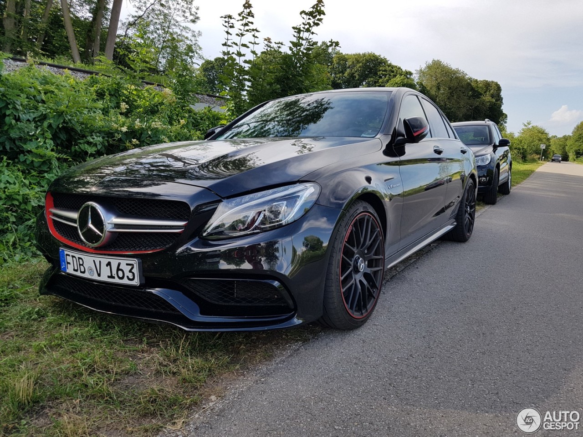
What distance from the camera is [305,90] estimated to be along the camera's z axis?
6.18m

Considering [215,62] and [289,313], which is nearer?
[289,313]

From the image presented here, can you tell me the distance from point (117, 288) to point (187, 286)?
1.24 ft

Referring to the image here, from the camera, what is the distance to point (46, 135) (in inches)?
164

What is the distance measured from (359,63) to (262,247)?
65.9 meters

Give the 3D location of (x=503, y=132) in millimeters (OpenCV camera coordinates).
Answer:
(22631, -9213, 45500)

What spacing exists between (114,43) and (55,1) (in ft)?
30.5

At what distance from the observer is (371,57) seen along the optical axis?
62.6m

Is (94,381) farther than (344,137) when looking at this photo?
No

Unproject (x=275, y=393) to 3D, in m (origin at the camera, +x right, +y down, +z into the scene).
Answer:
(-0.07, 0.75, 1.83)

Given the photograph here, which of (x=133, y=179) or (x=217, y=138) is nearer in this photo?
(x=133, y=179)

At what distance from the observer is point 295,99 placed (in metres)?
3.69

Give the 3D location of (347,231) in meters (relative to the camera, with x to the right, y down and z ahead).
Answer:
(0.29, 0.07, 2.25)

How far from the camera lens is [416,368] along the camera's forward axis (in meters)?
2.06

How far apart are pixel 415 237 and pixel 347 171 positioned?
1244 mm

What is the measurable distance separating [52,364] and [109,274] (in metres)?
0.45

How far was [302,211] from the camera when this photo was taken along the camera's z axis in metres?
2.00

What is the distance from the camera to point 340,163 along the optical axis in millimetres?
2359

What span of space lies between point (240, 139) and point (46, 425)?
2.08 meters

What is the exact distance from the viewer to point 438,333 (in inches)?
96.6

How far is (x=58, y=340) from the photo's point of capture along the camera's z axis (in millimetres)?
2092

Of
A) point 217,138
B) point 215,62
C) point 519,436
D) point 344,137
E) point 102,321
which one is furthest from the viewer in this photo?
point 215,62

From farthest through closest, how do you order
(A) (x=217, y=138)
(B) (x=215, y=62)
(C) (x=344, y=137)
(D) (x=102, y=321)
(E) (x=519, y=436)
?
(B) (x=215, y=62)
(A) (x=217, y=138)
(C) (x=344, y=137)
(D) (x=102, y=321)
(E) (x=519, y=436)
